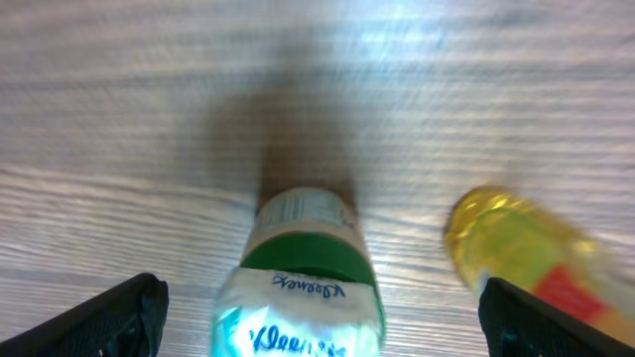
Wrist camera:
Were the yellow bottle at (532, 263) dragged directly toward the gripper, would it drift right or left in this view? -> Left.
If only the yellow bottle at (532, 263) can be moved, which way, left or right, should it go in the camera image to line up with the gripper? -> Left.
